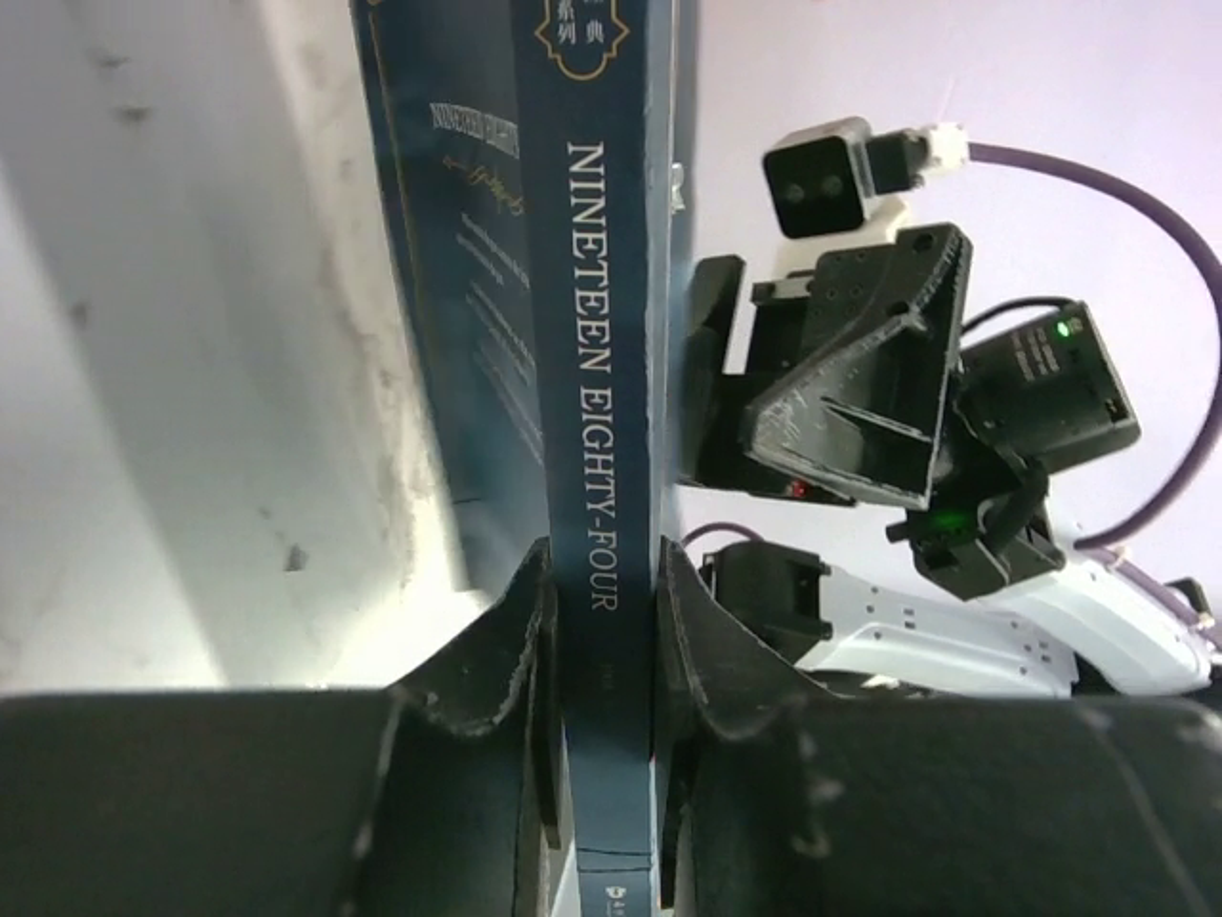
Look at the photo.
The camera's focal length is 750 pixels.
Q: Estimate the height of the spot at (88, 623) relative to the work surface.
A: It's 0 cm up.
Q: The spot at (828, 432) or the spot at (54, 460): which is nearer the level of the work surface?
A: It's the spot at (54, 460).
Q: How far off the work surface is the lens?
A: The camera is at 14 cm.
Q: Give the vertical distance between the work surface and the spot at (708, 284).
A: It's 11 cm up.
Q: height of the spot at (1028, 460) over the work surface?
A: Its height is 25 cm.
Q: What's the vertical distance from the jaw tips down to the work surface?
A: The drop is 11 cm.
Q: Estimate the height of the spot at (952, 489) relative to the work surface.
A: Its height is 22 cm.
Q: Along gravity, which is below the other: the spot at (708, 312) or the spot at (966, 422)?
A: The spot at (708, 312) is lower.
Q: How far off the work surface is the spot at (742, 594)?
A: Its height is 11 cm.
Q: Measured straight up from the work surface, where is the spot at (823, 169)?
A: It's 15 cm up.
